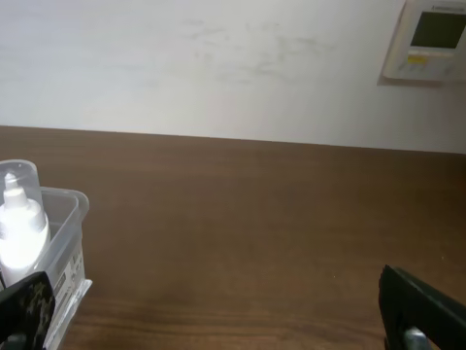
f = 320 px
[request] Is the tool tip closer to the white pump bottle or the container near [66, 203]?
1. the container
2. the white pump bottle
[reply] 2
